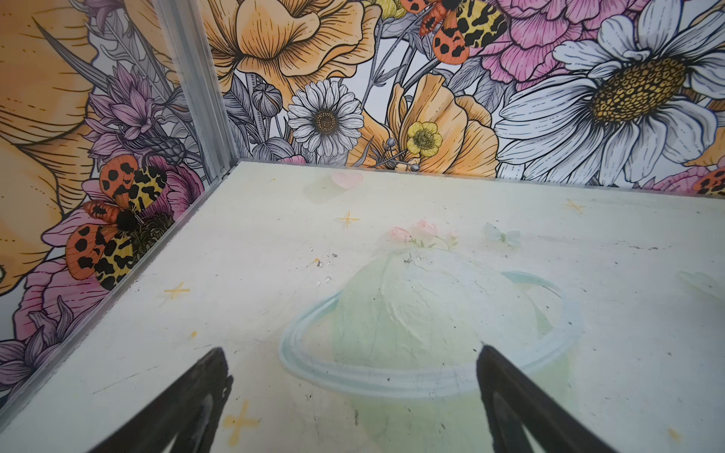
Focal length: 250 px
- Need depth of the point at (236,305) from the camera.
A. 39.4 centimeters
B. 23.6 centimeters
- B
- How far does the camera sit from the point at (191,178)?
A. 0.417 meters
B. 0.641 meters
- A
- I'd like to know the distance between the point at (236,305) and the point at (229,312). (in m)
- 0.008 meters.
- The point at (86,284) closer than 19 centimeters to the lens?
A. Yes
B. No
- B
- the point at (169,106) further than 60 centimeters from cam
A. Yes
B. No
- B
